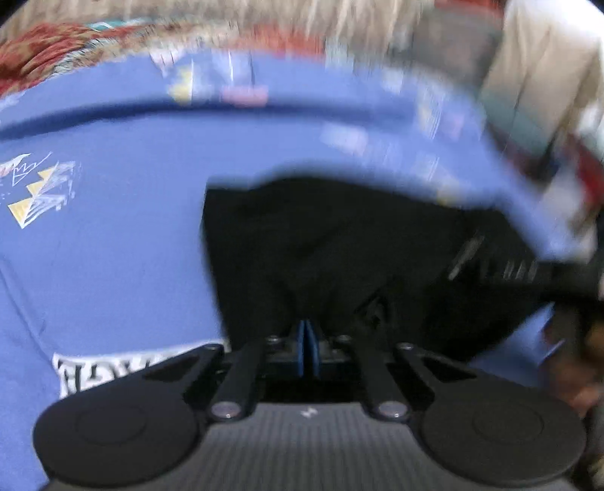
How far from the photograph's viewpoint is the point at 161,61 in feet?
1.309

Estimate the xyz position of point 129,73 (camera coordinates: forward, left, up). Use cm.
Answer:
(36.9, 34.7, 36.0)

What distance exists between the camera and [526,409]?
0.048m

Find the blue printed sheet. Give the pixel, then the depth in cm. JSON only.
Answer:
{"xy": [113, 264], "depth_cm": 18.6}

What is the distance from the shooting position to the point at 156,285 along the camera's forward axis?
188 mm

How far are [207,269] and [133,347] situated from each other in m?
0.084

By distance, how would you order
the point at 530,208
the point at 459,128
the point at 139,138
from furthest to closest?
1. the point at 459,128
2. the point at 530,208
3. the point at 139,138

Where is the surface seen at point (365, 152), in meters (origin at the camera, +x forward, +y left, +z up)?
(0.446, -0.094, 0.184)

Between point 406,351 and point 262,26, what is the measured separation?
1.342 meters

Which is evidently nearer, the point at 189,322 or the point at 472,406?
the point at 472,406

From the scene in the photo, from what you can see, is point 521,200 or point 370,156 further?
point 521,200

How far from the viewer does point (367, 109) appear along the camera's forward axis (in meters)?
0.534

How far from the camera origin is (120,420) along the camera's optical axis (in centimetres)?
4.7

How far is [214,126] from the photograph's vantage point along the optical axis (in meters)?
0.397

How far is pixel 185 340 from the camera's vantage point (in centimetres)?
16.7

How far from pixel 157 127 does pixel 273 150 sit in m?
0.194

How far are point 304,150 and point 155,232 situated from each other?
0.839 ft

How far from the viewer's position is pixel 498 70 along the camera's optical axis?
2.000 ft
